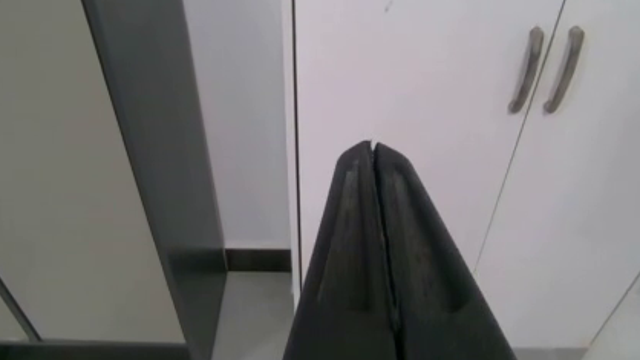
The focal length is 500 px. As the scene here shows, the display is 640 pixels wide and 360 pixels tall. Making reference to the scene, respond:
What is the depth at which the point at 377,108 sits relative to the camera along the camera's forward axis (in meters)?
0.586

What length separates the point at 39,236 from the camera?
0.747 meters

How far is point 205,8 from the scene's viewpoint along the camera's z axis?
834mm

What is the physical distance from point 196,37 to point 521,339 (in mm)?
798

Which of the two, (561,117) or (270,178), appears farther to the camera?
(270,178)

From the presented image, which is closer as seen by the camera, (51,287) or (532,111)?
(532,111)

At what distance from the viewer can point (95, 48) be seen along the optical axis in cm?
53.9

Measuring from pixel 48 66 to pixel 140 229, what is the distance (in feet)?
0.855

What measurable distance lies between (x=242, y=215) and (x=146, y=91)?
53.1 cm

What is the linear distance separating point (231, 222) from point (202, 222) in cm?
18.7

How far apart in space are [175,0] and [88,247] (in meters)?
0.394

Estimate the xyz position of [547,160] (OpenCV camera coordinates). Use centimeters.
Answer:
(28.7, -2.5, 63.7)

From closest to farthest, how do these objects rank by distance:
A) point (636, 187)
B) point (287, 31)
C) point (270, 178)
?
point (287, 31), point (636, 187), point (270, 178)

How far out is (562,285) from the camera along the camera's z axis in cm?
81.5

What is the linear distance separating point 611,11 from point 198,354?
0.884m

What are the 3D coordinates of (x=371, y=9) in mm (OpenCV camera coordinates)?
(50, -169, 506)

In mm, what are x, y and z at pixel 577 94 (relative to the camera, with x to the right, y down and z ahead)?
(293, -98, 571)

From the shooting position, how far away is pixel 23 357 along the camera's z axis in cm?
103.1

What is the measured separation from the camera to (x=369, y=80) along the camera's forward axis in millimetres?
561

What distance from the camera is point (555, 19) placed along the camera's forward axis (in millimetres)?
512

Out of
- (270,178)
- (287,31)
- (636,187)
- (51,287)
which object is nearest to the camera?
(287,31)

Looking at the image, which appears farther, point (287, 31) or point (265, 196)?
point (265, 196)

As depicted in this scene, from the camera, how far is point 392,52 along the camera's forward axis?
1.765ft
